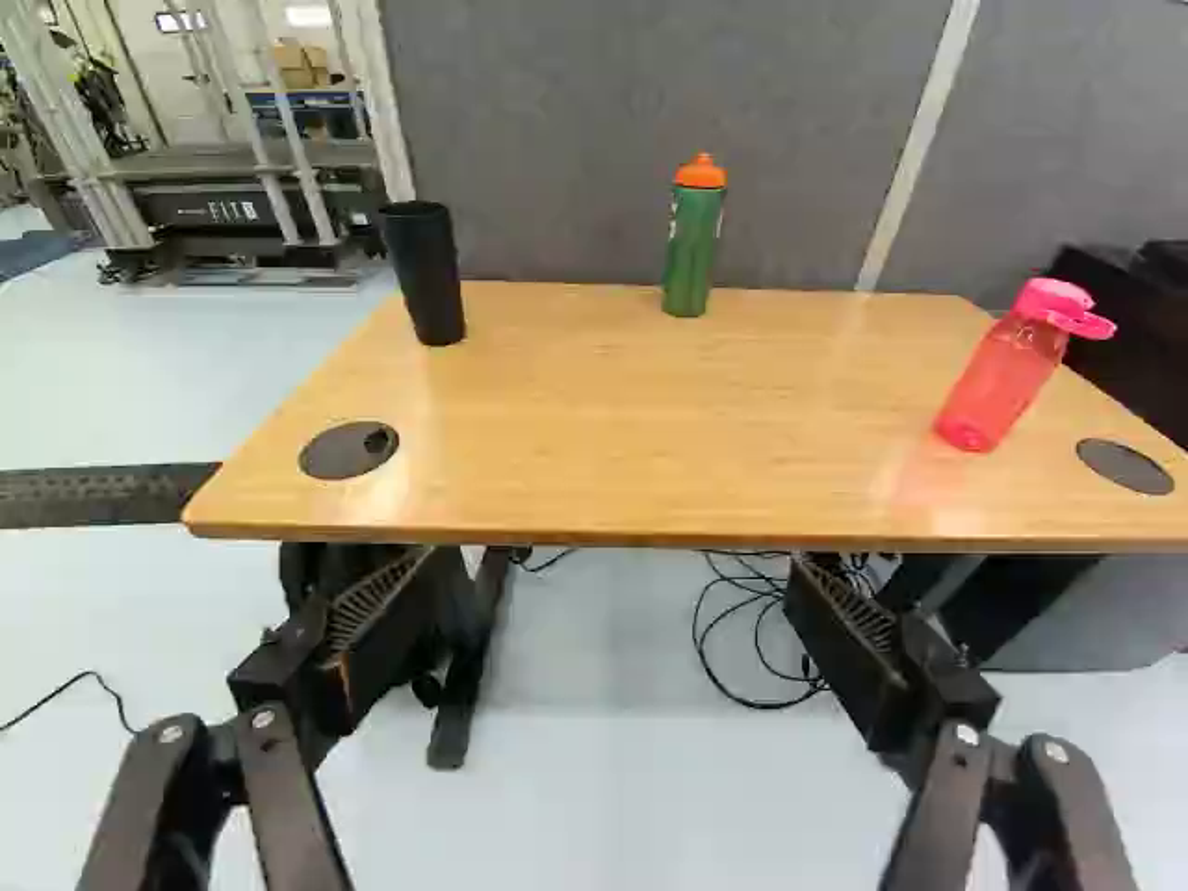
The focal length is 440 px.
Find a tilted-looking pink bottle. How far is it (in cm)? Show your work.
Pixel: (1003, 372)
Opposite edges: (984, 335), (1039, 392)
Span in the image = √((1039 − 984)² + (392 − 335)²) = 79 px
Actual span ≈ 7.2 cm
Distance from the camera = focal length × actual span / span in the image = 440 × 7.2 / 79 = 40.1 cm
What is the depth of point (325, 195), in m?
2.189
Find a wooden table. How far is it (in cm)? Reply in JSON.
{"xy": [613, 427], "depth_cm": 48.7}
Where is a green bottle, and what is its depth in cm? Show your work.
Pixel: (691, 244)
Opposite edges: (669, 231), (716, 239)
Span in the image = √((716 − 669)² + (239 − 231)²) = 48 px
Actual span ≈ 7.0 cm
Distance from the camera = focal length × actual span / span in the image = 440 × 7.0 / 48 = 64.2 cm
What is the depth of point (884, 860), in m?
0.692
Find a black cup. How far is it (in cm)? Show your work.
Pixel: (424, 273)
Opposite edges: (395, 277), (457, 267)
Span in the image = √((457 − 395)² + (277 − 267)²) = 63 px
Actual span ≈ 7.6 cm
Distance from the camera = focal length × actual span / span in the image = 440 × 7.6 / 63 = 53.1 cm
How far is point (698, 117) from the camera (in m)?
0.684
